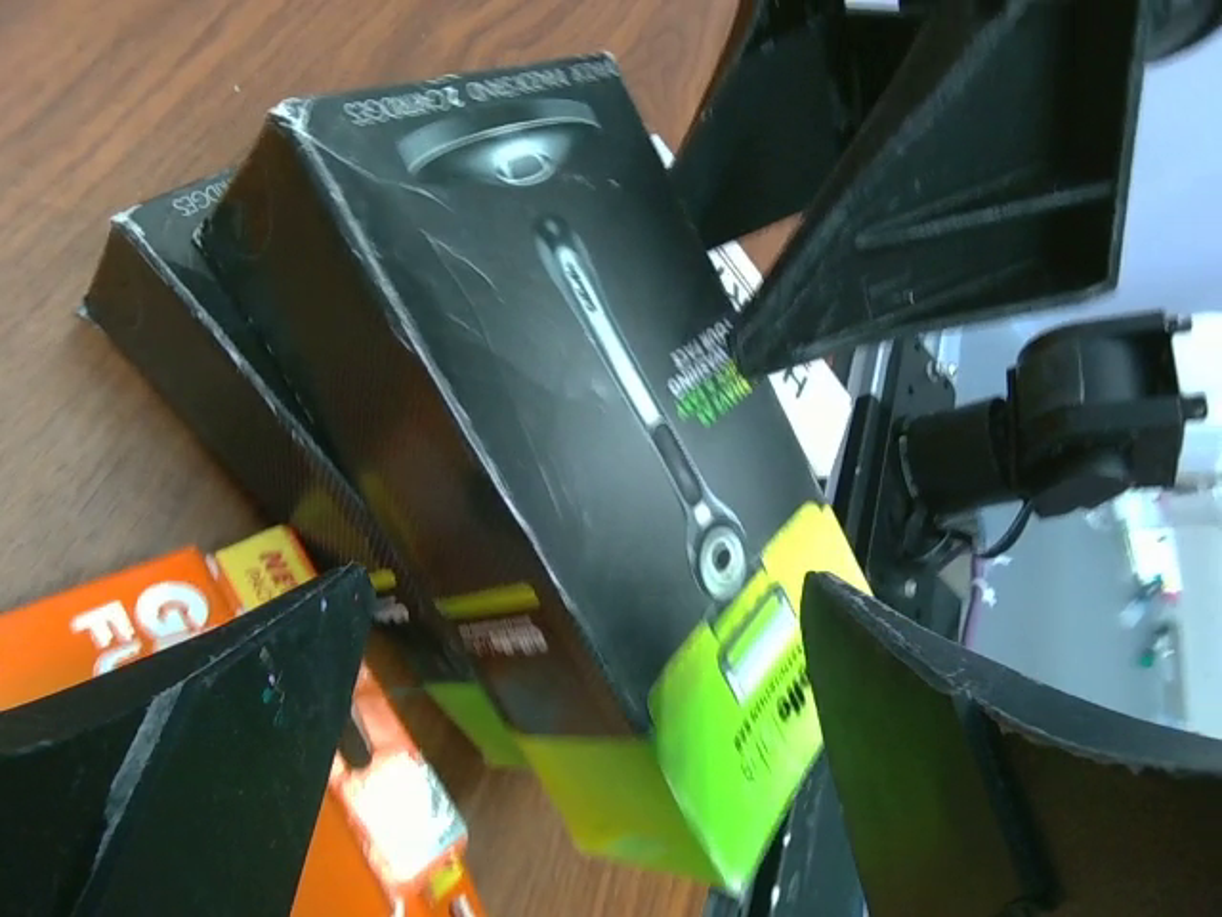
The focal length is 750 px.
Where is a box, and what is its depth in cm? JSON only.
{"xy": [464, 258], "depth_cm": 14.8}
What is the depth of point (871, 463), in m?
0.440
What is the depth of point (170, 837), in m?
0.083
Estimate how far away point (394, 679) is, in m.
0.227
